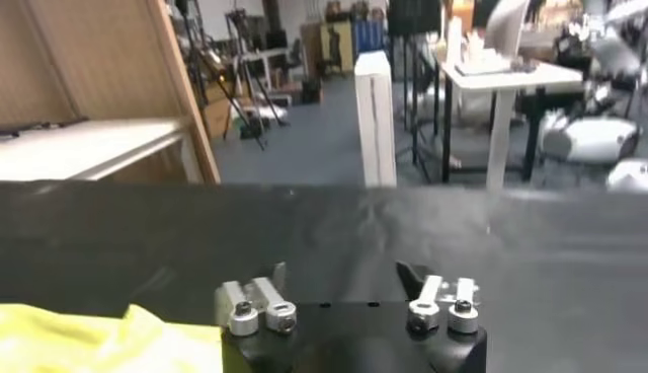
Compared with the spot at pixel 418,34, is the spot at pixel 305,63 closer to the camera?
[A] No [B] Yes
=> A
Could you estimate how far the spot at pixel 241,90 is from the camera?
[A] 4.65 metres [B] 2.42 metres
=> A
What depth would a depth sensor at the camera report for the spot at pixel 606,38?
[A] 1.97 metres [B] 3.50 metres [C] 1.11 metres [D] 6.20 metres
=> A
